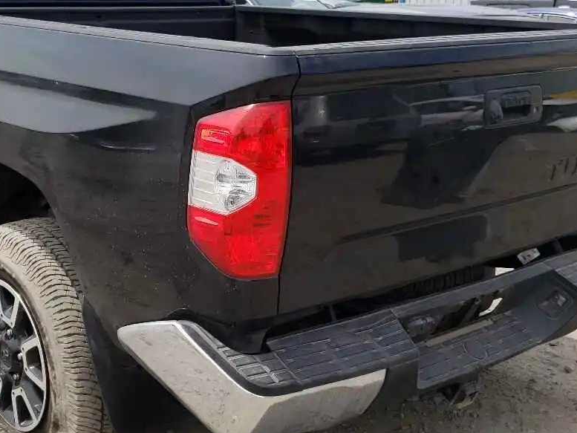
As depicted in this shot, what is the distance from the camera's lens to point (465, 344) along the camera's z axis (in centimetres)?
297

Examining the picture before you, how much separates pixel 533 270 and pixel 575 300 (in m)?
0.16

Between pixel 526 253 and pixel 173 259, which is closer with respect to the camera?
pixel 173 259

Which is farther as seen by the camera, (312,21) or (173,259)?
(312,21)

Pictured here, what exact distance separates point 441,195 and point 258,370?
0.77 m

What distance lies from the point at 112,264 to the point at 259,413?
0.63m

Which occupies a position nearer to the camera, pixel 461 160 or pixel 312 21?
pixel 461 160

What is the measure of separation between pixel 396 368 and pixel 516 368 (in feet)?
5.70

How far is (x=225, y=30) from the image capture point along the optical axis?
466 centimetres

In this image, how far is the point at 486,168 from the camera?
2.77 m

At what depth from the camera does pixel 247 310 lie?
2.35m

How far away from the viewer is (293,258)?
2.38 metres

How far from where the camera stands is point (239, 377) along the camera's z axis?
2.33 m

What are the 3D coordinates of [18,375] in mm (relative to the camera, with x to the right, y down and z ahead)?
(-980, 578, 3207)

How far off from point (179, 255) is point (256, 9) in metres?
2.47

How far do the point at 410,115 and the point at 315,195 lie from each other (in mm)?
372

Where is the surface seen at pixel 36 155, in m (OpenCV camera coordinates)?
(-0.80, -0.19, 2.76)

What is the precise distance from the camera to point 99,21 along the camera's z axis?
406 cm

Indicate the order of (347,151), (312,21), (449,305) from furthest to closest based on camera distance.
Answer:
(312,21), (449,305), (347,151)

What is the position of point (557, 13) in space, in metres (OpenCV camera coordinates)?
(2.67, -2.03, 9.20)

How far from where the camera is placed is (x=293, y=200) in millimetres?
2319

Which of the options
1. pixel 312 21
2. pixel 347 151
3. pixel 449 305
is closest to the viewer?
pixel 347 151

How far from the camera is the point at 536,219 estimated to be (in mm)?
3081
